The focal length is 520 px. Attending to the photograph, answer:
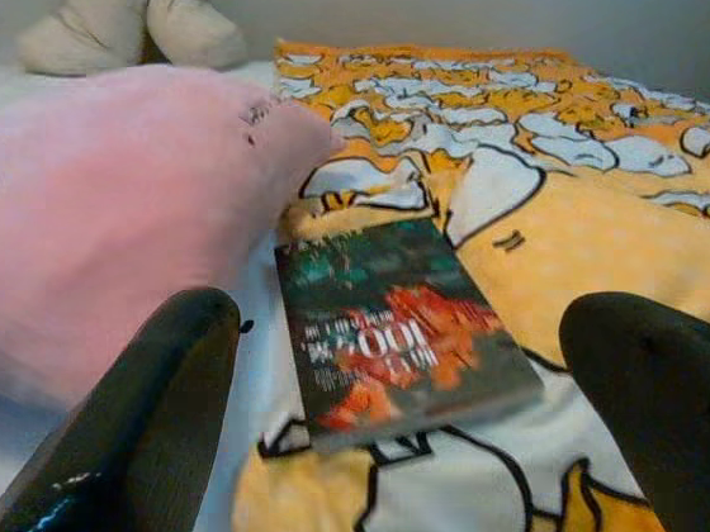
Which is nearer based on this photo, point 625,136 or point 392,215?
point 392,215

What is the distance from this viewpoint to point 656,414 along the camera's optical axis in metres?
0.079

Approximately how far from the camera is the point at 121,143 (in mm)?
348

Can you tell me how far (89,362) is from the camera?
0.848ft

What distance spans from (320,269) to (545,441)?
20.0 cm

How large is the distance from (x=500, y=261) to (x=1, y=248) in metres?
0.305

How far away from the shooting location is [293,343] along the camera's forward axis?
33.4 centimetres

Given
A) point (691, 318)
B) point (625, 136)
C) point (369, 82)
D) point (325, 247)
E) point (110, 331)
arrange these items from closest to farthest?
point (691, 318), point (110, 331), point (325, 247), point (625, 136), point (369, 82)

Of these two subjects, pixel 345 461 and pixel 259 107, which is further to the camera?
pixel 259 107

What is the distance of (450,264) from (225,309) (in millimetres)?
310

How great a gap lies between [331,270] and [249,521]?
0.181m

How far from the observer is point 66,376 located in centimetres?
26.1

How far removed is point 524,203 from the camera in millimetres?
401

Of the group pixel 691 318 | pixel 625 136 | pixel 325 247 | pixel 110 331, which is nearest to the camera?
pixel 691 318

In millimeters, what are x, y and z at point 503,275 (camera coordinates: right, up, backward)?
(105, -7, -361)

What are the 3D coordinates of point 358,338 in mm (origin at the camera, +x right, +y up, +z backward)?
(2, -47, -332)

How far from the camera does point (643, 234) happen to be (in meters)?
0.344

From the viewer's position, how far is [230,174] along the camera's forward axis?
375 millimetres

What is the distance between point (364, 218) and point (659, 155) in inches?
17.07

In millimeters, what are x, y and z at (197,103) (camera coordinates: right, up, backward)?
(-125, 129, -411)

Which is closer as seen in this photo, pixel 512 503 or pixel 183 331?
pixel 183 331

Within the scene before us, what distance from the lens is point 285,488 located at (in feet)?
0.945

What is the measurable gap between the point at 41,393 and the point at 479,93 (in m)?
0.874
